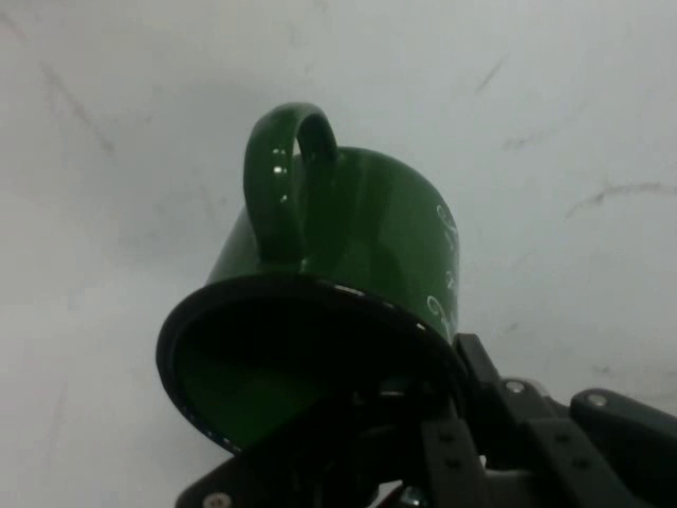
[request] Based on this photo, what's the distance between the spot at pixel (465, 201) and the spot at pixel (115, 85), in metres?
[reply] About 0.201 metres, straight-line.
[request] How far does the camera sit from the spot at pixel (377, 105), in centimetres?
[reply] Its depth is about 33.7 centimetres.
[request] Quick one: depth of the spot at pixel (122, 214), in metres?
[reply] The depth is 0.361 metres.
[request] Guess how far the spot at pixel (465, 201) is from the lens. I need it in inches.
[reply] Close to 13.2 inches.
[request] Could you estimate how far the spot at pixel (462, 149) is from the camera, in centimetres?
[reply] Its depth is about 33.4 centimetres.
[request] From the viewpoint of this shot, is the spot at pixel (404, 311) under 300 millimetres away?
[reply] Yes.
